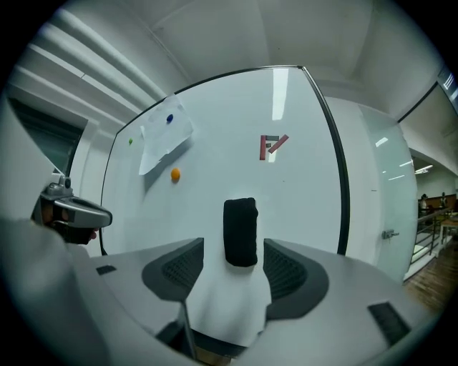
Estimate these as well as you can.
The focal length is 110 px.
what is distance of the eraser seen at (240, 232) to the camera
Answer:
It's roughly 16.1 centimeters from the lens.
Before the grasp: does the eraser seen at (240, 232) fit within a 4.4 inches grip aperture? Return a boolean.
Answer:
true
